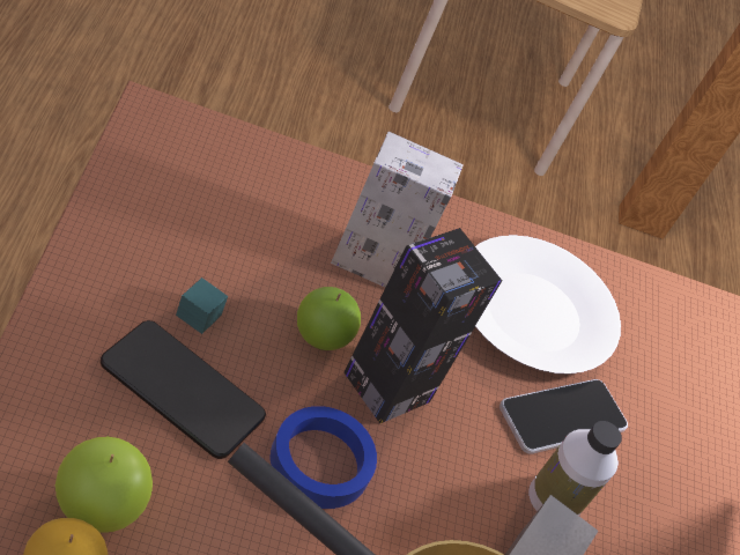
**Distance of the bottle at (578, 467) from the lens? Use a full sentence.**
The z-distance from the camera to the bottle at (578, 467) is 3.9 ft.

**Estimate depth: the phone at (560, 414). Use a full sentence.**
Along the camera's viewing axis, the phone at (560, 414) is 4.4 ft out.

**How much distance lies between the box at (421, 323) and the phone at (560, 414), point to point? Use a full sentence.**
As the crow flies, the box at (421, 323) to the phone at (560, 414) is 0.9 ft.

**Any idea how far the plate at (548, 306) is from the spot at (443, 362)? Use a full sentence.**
The vector from the plate at (548, 306) to the spot at (443, 362) has a length of 0.8 ft.

